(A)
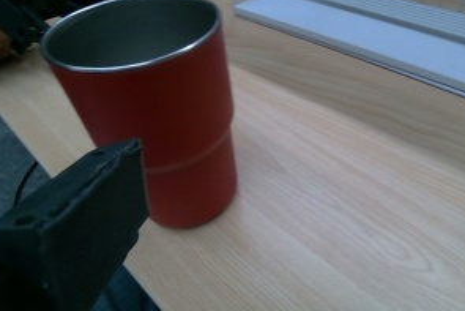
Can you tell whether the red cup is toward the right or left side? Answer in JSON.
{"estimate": "left"}
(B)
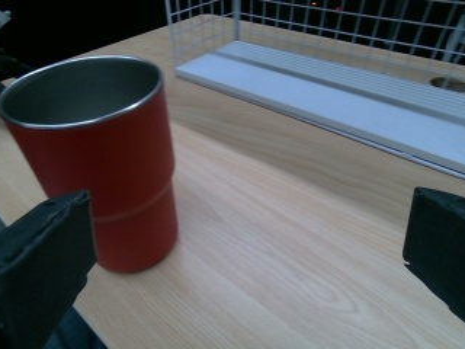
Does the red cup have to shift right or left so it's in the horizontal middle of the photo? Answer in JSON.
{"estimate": "right"}
